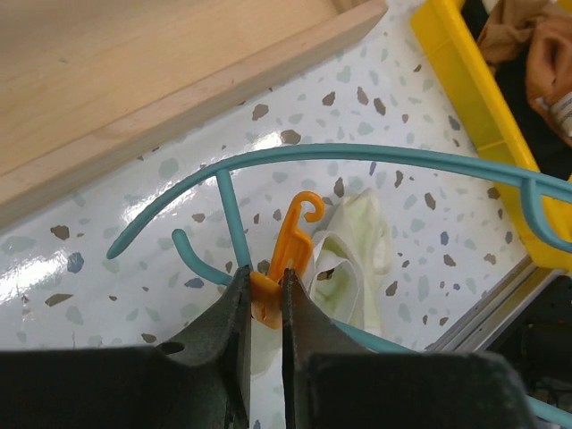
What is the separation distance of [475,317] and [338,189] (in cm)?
22.4

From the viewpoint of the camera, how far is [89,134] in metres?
0.238

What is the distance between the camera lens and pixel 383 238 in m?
0.361

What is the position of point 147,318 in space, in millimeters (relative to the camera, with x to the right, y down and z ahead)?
(-120, 84, 287)

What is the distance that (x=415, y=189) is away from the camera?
0.387 metres

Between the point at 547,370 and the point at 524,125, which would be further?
the point at 524,125

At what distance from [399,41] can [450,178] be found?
16.8cm

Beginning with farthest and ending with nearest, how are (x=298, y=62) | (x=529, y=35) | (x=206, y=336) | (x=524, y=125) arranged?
1. (x=524, y=125)
2. (x=529, y=35)
3. (x=298, y=62)
4. (x=206, y=336)

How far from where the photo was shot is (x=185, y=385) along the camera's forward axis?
0.053 metres

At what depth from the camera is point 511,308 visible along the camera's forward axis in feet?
1.367

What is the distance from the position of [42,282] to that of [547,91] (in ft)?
1.614

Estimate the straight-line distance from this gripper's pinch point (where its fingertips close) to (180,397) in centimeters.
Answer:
9.8

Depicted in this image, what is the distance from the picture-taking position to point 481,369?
0.107ft

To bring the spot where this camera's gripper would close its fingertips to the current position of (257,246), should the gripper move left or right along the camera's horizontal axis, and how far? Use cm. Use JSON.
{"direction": "left", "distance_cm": 2.3}

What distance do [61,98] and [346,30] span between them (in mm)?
249

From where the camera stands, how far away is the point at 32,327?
10.26 inches

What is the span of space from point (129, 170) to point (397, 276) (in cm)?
28.0

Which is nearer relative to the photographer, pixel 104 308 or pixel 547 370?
pixel 547 370

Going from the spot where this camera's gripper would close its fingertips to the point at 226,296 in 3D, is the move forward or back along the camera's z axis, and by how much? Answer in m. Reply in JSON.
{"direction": "back", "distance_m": 0.036}

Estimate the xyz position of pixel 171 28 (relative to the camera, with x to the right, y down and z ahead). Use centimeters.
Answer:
(-10.8, -16.9, 30.8)

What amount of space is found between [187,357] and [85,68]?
30.2 centimetres

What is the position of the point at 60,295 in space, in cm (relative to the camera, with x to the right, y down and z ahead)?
(-18.0, 6.1, 26.8)

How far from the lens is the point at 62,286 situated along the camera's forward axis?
26.9 centimetres

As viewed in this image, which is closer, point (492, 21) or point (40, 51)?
point (40, 51)

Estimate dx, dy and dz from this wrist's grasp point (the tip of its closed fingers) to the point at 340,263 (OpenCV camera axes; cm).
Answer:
(5.2, 1.7, 16.7)

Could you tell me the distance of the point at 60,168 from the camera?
23.0 centimetres

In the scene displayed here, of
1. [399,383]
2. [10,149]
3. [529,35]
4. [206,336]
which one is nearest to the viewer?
[399,383]
